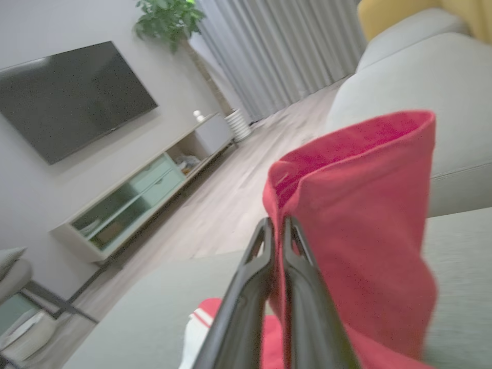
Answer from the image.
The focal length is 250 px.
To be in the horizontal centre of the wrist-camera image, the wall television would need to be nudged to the right.
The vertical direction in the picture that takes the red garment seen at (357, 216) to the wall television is up.
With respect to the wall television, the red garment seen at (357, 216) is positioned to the right in the frame.
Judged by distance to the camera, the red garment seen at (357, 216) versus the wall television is closer.
